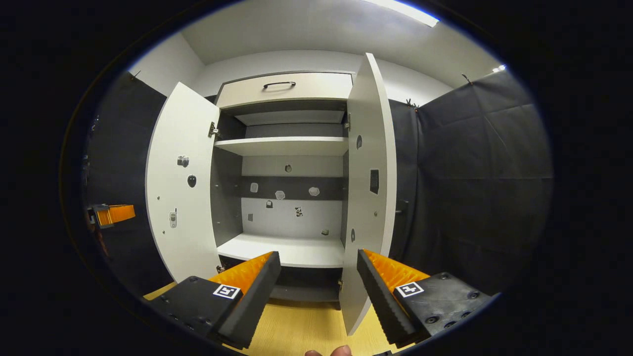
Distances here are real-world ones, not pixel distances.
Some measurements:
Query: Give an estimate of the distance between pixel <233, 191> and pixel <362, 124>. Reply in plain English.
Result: From pixel <233, 191> to pixel <362, 124> it is 22.9 inches.
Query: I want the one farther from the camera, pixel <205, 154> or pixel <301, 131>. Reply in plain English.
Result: Of the two, pixel <205, 154> and pixel <301, 131>, the farther is pixel <301, 131>.
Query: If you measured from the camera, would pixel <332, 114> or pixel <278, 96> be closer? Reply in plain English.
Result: In this photo, of pixel <332, 114> and pixel <278, 96>, the one closer to the camera is pixel <278, 96>.
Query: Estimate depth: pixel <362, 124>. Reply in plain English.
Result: The distance between the lens and pixel <362, 124> is 12.1 inches.
